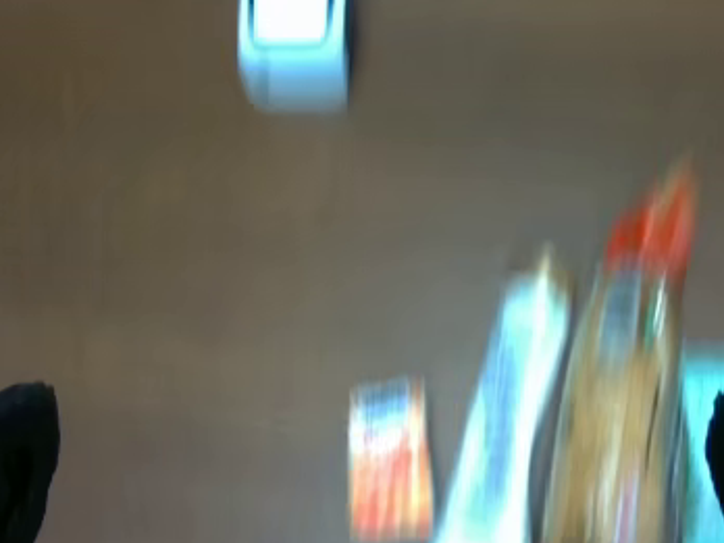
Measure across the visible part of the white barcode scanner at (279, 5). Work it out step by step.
True size ≈ 9.0 cm
Edges: (240, 5), (346, 5)
Size in pixels = 346 − 240 = 106 px
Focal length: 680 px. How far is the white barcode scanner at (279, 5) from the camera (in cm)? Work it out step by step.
Depth = focal length × true size / size in pixels = 680 × 9.0 / 106 = 57.7 cm
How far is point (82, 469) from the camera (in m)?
0.472
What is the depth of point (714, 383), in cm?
42.6
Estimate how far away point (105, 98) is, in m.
0.632
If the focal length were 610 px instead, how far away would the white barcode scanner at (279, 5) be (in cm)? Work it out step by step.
Depth = focal length × true size / size in pixels = 610 × 9.0 / 106 = 51.8 cm
